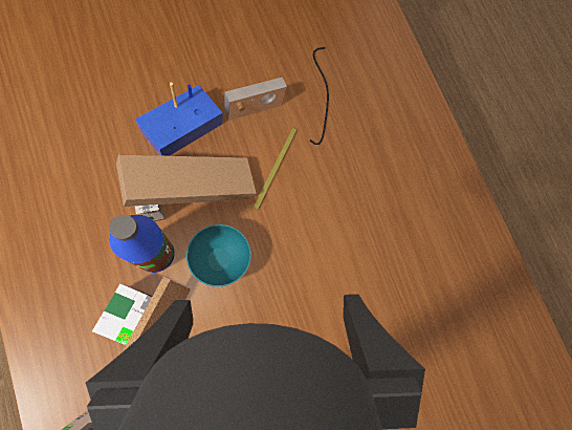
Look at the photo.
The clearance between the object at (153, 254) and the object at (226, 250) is 1.0 inches.
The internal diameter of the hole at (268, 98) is 1.3 inches.
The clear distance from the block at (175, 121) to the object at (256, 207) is 5.2 inches.
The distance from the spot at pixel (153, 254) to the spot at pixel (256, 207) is 9.3 inches.
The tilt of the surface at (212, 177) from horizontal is 21°.
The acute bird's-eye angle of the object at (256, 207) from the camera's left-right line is 66°.
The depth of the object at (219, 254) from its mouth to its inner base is 2.1 inches.
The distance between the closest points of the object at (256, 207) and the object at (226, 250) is 3.0 inches.
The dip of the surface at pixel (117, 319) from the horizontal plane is 0°.
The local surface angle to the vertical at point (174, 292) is 24°.
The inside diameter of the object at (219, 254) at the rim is 4.1 inches.
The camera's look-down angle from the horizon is 71°.
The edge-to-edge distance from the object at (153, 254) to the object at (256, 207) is 6.5 inches.
